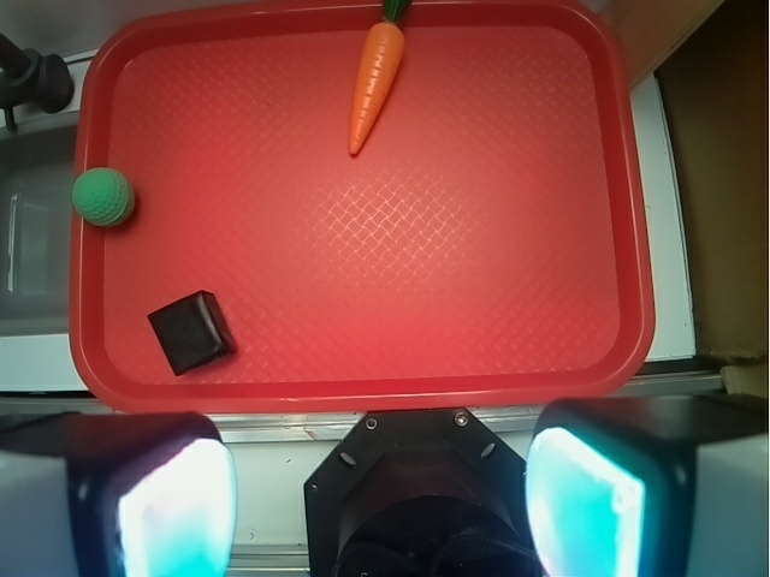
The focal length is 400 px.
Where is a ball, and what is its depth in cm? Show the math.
Position in the image: (104, 197)
Edges: (72, 197), (134, 197)
Apparent size = 134 - 72 = 62 px
Physical size: about 4.2 cm
Depth = focal length * physical size / apparent size = 400 * 4.2 / 62 = 27.1 cm
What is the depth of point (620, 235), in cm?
27.9
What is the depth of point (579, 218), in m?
0.28
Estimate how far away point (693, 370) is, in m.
0.29
